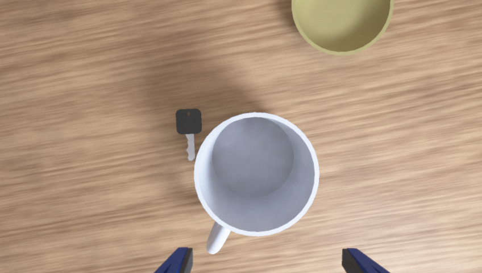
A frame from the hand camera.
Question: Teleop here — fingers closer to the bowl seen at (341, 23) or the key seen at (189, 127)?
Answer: key

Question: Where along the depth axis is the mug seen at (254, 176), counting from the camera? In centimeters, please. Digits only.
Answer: 28.1

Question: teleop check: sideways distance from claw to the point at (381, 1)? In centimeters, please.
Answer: right: 11.4

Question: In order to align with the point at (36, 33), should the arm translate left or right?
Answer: left

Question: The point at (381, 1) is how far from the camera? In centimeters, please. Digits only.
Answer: 25.6

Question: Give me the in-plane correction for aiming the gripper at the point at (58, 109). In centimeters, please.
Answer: left: 19.1, up: 5.5

